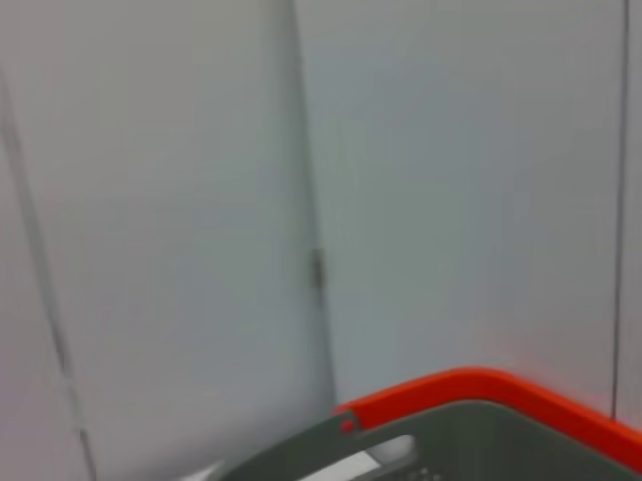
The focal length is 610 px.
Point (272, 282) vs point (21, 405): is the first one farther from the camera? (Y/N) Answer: Y.
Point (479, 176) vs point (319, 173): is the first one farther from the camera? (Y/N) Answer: N.
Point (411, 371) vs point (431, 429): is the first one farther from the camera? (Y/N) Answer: Y.
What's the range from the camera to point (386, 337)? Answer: The depth of point (386, 337) is 65.7 cm.
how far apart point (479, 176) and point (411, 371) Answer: Point (411, 371) lies at a distance from point (479, 176) of about 23.8 cm.
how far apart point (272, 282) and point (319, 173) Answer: Measured in 3D, the distance from point (272, 282) to point (319, 173) is 15.1 cm.
